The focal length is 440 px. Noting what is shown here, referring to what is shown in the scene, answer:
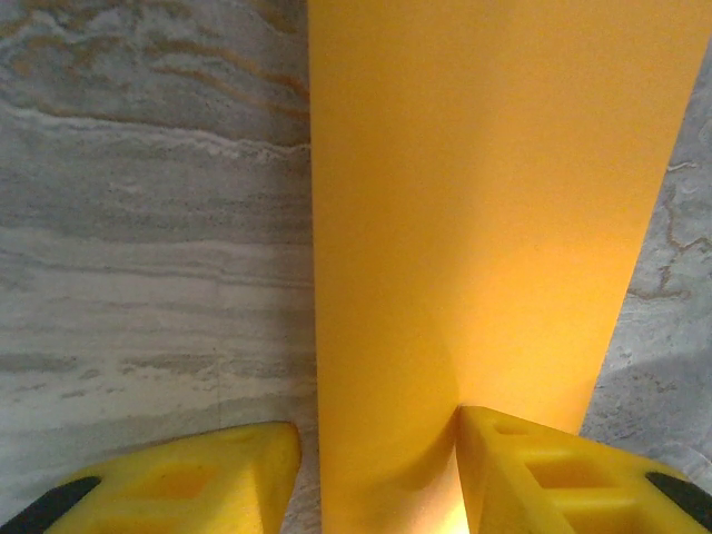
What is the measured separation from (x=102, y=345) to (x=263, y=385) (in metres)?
0.028

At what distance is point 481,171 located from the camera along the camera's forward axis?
0.262ft

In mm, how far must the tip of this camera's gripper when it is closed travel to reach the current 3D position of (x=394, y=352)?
21

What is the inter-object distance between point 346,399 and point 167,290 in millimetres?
39

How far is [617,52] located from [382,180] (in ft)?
0.178

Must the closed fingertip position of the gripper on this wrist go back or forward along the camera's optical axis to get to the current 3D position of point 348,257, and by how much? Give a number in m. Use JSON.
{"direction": "back", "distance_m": 0.018}

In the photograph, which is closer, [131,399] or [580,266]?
[131,399]

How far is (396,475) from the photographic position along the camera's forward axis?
9.7 centimetres

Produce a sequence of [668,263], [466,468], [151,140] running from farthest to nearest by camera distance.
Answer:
[668,263] → [466,468] → [151,140]

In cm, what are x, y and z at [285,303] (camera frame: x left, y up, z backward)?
(1.3, -0.6, -7.6)

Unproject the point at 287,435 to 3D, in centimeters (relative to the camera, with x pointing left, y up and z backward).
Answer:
(1.5, -3.4, -8.7)

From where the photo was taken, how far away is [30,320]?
61mm

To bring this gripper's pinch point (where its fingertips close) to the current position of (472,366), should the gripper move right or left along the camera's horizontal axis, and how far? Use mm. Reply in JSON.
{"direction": "right", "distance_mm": 23}

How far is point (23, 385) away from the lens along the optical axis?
6.4 centimetres

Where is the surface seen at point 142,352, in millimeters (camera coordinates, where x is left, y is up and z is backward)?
(35, -14, -69)

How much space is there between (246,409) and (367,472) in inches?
1.19

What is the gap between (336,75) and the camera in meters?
0.063

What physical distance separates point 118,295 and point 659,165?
4.53 inches

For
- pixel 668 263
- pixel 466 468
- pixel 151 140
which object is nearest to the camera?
pixel 151 140

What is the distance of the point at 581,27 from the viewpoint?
0.077 m

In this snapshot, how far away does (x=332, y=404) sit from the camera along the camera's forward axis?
3.32 inches

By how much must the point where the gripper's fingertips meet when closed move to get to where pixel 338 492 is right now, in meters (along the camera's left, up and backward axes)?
(0.006, -0.013, -0.001)

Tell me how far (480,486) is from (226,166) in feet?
0.223

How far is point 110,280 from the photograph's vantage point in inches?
2.48

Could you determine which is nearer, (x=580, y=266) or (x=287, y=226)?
(x=287, y=226)

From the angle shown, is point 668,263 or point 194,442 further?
point 668,263

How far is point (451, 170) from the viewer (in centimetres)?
7.7
